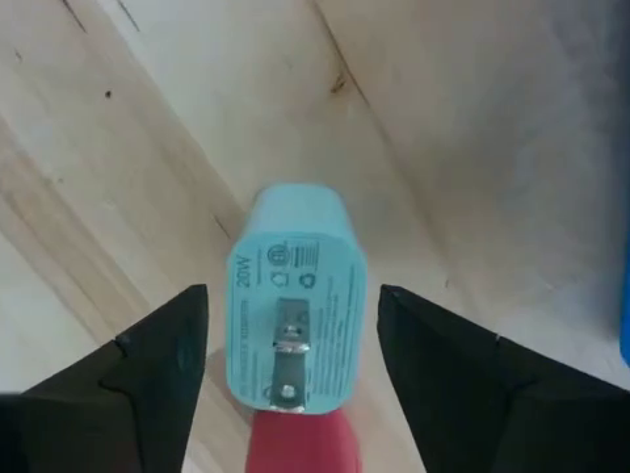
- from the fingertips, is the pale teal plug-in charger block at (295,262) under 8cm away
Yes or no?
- yes
